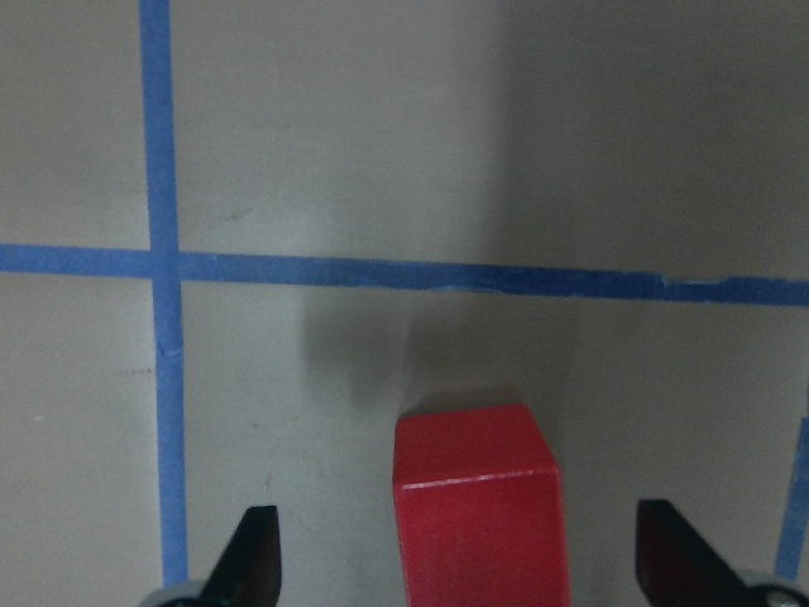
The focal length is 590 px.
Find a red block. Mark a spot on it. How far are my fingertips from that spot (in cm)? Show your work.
Where the fingertips would meet: at (453, 516), depth ≈ 16.0 cm
Red block: at (475, 473), depth ≈ 17.3 cm
Forward = object depth - fingertip depth = 17.3 - 16.0 = 1.3 cm
Right of the fingertips ≈ 0.8 cm
Down from the fingertips ≈ -0.8 cm
Straight-line distance = sqrt(forward^2 + right^2 + down^2) = sqrt(1.3^2 + 0.8^2 + (-0.8)^2) = 1.7 cm
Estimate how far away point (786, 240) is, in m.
0.202
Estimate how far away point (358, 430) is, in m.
0.216
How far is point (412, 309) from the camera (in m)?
0.207
